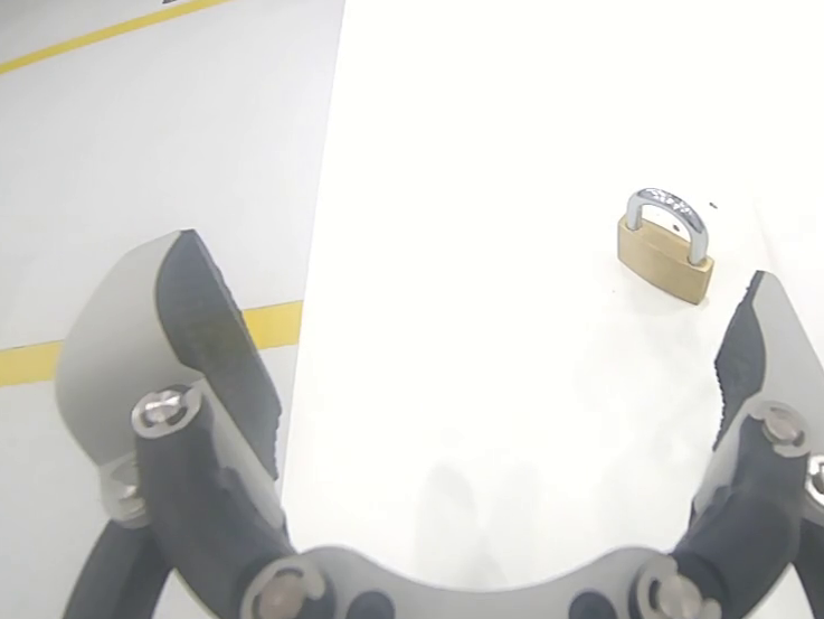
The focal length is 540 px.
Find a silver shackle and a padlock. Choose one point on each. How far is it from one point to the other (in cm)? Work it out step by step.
Silver shackle: at (638, 199), depth ≈ 21.6 cm
Padlock: at (669, 261), depth ≈ 23.3 cm
Difference in the image plane ≈ 3.1 cm
Depth difference = 23.3 - 21.6 = 1.7 cm
Total distance = √(difference in the image plane² + depth difference²) = √(3.1² + 1.7²) = 3.5 cm
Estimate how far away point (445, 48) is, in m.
0.380
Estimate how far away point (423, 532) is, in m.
0.219
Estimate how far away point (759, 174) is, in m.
0.273
